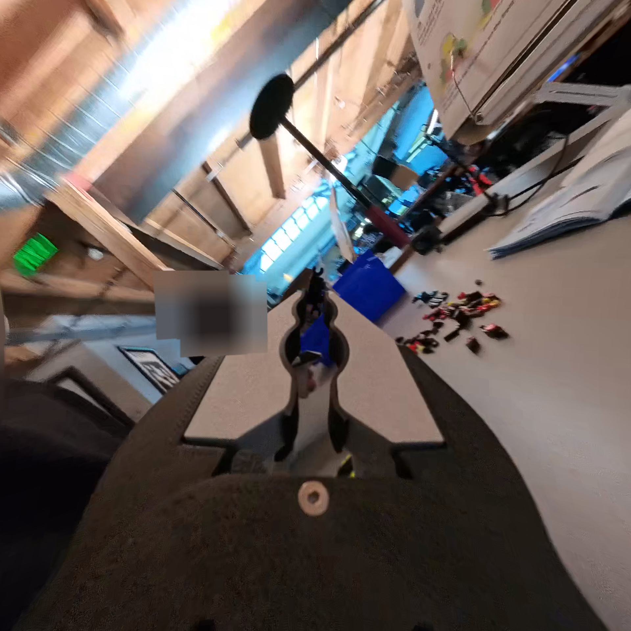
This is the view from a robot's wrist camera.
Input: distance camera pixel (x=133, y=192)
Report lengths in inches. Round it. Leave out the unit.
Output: 88
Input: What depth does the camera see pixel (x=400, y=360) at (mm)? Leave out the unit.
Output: 87
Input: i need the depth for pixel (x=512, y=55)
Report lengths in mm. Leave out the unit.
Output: 272
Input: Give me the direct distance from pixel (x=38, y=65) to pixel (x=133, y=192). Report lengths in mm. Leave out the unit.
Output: 930
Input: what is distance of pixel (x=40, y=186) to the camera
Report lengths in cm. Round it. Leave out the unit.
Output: 172
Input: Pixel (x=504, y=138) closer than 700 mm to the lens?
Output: No
